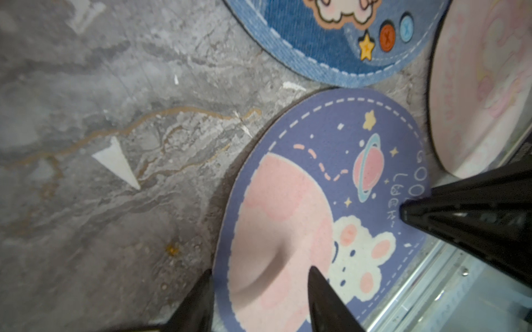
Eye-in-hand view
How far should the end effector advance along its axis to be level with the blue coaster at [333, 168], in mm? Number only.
34
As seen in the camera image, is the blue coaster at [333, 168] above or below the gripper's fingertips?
above
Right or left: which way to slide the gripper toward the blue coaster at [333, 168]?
right
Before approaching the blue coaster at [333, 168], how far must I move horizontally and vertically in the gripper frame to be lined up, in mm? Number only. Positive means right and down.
(41, -39)
